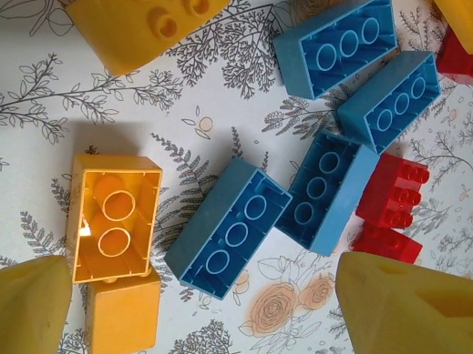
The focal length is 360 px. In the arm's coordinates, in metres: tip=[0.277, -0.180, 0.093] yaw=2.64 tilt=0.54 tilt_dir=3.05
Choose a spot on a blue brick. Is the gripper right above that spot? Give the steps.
Blue brick: pixel (229, 227)
Where the gripper would land: (134, 194)
Gap right in the picture ≈ 0.044 m
Gap up in the picture ≈ -0.026 m
Picture right, in the arm's axes = (cos(yaw), sin(yaw)) = (cos(2.64), sin(2.64)) = (-0.877, 0.481)
Picture up, in the arm's axes = (-sin(yaw), cos(yaw)) = (-0.481, -0.877)
Move = gap right · picture right + gap up · picture up = 0.044 · (-0.877, 0.481) + (-0.026) · (-0.481, -0.877) = (-0.026, 0.044) m
New position = tip + move = (0.277, -0.180) + (-0.026, 0.044) = (0.251, -0.136) m
Distance to move = √((-0.026)² + 0.044²) = 0.051 m
Lined up (within 0.02 m)? 0.051 ≥ 0.02, so no
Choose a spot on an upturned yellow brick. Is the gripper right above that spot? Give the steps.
Upturned yellow brick: pixel (115, 216)
Where the gripper would land: (134, 194)
Gap right in the picture ≈ -0.009 m
Gap up in the picture ≈ -0.007 m
Picture right, in the arm's axes = (cos(yaw), sin(yaw)) = (cos(2.64), sin(2.64)) = (-0.877, 0.481)
Picture up, in the arm's axes = (-sin(yaw), cos(yaw)) = (-0.481, -0.877)
Move = gap right · picture right + gap up · picture up = -0.009 · (-0.877, 0.481) + (-0.007) · (-0.481, -0.877) = (0.011, 0.002) m
New position = tip + move = (0.277, -0.180) + (0.011, 0.002) = (0.288, -0.178) m
Distance to move = √(0.011² + 0.002²) = 0.011 m
Lined up (within 0.02 m)? 0.011 < 0.02, so yes
